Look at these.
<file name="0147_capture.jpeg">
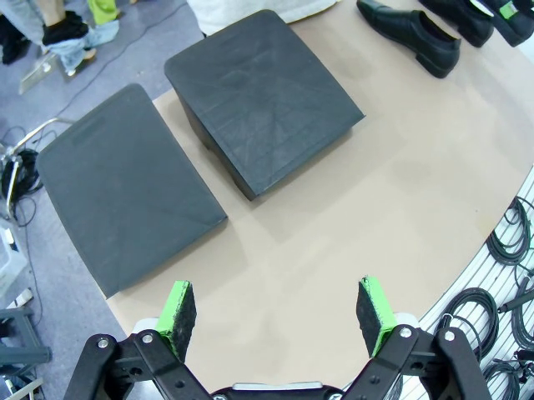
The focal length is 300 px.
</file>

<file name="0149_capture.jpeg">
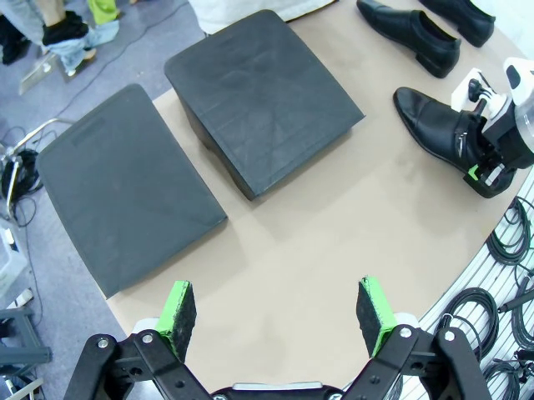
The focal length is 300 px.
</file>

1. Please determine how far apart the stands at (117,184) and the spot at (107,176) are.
2.1 cm
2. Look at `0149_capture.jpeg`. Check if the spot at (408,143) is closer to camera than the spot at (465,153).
no
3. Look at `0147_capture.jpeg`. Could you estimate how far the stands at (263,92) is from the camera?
42.7 cm
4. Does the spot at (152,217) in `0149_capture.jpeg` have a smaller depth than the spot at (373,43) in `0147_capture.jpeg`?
yes
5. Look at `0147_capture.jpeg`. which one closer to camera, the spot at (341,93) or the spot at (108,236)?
the spot at (108,236)
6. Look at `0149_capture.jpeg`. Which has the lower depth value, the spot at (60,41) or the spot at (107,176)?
the spot at (107,176)
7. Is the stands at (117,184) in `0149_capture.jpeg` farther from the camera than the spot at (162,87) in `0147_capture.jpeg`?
no
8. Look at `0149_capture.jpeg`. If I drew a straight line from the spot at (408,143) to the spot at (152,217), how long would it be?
44.1 cm
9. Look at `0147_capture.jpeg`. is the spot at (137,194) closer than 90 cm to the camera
yes
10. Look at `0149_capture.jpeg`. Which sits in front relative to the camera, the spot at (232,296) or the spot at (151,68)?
the spot at (232,296)
